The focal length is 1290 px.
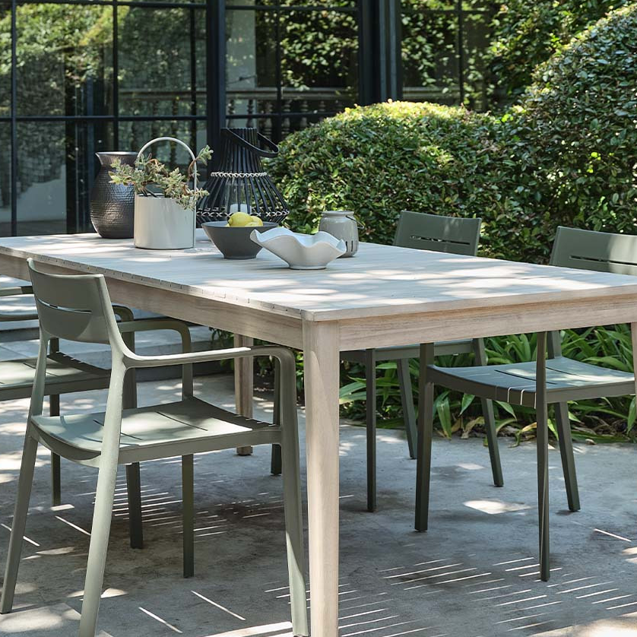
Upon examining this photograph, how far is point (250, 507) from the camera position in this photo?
408 centimetres

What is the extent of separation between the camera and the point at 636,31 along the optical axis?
212 inches

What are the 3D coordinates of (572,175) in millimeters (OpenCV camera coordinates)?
(1077, -604, 5492)

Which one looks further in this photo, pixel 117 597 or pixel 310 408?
pixel 117 597

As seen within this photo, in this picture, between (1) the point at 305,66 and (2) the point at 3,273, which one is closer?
(2) the point at 3,273

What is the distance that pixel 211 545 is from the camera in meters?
3.68

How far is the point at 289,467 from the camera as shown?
3.00 metres

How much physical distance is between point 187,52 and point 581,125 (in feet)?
8.93

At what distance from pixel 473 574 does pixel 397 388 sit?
1856 mm

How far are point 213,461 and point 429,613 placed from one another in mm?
1651

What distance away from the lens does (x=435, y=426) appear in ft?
16.7

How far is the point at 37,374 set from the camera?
323cm

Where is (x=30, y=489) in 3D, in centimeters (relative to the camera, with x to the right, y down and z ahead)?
(-70, 41, 311)

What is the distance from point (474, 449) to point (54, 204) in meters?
3.17

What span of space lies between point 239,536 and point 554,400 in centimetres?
100

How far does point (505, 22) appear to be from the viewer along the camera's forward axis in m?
7.66

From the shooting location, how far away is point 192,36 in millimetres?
7303

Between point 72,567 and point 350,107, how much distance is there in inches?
188

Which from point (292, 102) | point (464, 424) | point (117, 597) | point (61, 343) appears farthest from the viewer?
point (292, 102)

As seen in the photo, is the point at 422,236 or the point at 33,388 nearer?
the point at 33,388

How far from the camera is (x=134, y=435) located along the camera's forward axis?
3.05 metres

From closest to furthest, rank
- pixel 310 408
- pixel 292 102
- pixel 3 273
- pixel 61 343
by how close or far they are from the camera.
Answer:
pixel 310 408
pixel 3 273
pixel 61 343
pixel 292 102

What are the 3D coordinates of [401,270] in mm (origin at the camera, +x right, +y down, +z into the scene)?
(223, -127, 3465)
